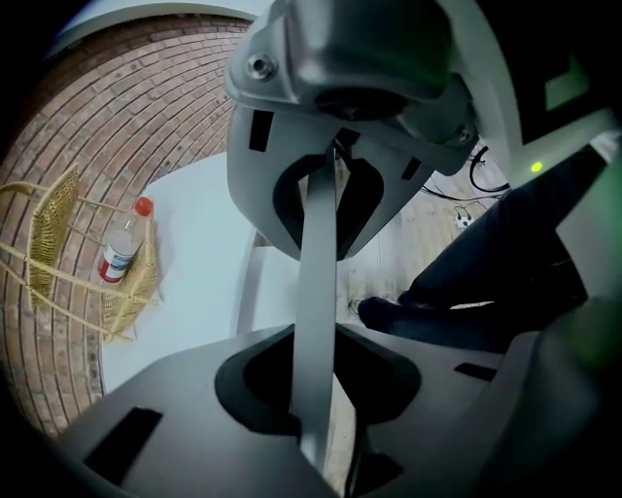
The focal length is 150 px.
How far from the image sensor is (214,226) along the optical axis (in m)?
0.207

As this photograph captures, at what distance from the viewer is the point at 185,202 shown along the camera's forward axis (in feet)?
0.801

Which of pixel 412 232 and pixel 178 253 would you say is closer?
pixel 178 253

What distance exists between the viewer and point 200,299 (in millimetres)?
168

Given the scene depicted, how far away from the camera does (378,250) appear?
918 mm

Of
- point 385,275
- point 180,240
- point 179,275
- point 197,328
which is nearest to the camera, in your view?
point 197,328

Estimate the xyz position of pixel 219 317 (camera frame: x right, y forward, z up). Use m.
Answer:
(-0.119, 0.158, -0.082)

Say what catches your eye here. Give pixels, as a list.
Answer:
- thin pale grey backrest [318,254]

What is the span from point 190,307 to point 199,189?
0.238m

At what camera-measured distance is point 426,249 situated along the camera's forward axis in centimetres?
88.0

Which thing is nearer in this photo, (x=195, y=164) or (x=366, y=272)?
(x=195, y=164)

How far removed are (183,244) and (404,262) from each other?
1.053m

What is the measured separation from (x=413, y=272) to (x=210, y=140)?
4.815 ft

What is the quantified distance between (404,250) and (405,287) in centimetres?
24.7

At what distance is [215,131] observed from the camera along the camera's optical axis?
0.632m

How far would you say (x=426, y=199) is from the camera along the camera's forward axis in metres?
1.020

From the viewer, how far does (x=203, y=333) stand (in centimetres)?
15.1

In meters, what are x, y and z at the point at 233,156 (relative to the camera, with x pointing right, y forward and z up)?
(-0.033, 0.050, 0.040)
